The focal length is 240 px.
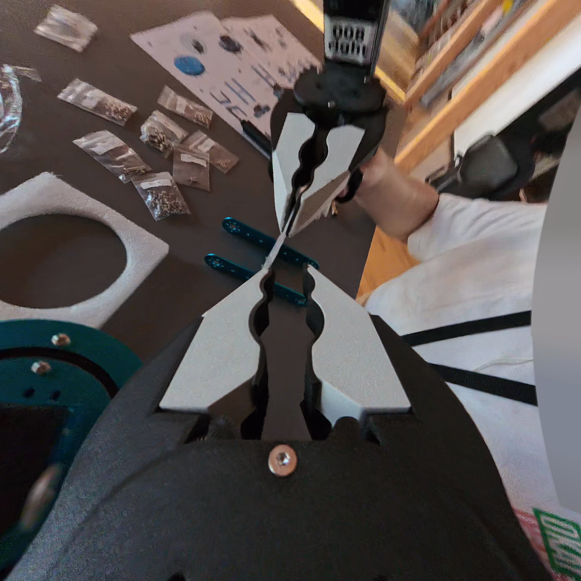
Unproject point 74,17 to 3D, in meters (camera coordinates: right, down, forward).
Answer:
(-0.268, -0.340, 0.303)

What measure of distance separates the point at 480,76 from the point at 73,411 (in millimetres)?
2978

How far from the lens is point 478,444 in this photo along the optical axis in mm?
56

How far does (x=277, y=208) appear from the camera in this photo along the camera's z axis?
17.7cm

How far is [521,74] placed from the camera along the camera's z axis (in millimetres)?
4095

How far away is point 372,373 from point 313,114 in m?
0.214

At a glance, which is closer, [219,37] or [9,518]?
[9,518]

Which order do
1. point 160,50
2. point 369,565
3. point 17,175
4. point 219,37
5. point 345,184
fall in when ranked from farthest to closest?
point 219,37
point 160,50
point 17,175
point 345,184
point 369,565

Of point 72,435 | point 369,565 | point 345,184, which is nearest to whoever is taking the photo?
point 369,565

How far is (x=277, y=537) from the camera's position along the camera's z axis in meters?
0.041

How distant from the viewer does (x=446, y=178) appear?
2.531m

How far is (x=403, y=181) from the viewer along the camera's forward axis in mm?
344

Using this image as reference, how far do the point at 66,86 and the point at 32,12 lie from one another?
11.4 cm

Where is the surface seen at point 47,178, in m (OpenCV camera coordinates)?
(-0.209, -0.096, 0.210)

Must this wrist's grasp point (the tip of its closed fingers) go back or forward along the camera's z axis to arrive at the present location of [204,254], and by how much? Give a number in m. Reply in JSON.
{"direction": "forward", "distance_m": 0.113}

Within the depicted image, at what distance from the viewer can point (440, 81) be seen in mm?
4683

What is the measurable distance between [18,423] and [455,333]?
13.20 inches

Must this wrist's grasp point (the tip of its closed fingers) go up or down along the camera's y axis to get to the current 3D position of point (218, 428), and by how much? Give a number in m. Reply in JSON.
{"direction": "down", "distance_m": 0.048}

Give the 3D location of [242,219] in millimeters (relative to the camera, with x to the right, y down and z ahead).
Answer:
(-60, -90, 307)

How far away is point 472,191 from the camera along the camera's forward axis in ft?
7.622

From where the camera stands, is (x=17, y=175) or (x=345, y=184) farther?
(x=17, y=175)

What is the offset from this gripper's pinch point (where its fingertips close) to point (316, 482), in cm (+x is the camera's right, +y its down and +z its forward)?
(0.6, 5.1, -10.6)

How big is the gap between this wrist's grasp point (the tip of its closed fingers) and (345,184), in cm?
8.6

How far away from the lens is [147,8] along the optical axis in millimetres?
377

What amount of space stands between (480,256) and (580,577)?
0.881 feet

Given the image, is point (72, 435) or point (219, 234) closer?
point (72, 435)

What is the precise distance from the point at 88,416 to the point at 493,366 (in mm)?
311
